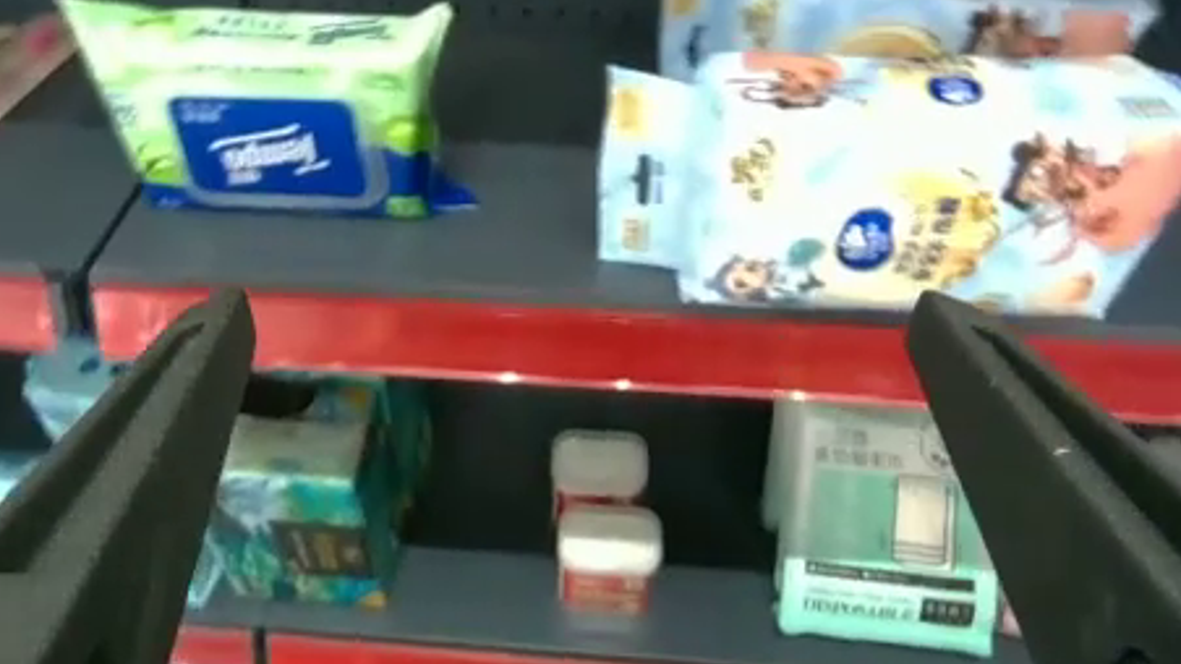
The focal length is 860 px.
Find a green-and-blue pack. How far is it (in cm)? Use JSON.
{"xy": [267, 100], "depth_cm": 41.7}
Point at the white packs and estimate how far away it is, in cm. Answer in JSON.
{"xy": [915, 171], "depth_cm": 36.1}
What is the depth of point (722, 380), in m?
0.429
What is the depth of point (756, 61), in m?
0.384
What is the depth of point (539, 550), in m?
0.778
